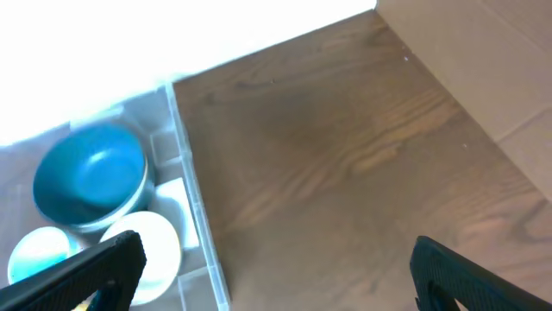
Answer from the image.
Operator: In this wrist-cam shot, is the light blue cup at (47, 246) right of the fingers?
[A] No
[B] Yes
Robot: [A] No
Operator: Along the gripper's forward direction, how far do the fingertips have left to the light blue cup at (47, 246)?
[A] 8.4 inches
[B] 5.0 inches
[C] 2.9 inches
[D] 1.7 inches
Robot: [A] 8.4 inches
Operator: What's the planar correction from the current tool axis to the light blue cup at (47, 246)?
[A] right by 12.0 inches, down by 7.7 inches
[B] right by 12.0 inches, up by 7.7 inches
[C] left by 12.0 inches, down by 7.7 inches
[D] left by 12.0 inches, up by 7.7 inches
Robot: [C] left by 12.0 inches, down by 7.7 inches
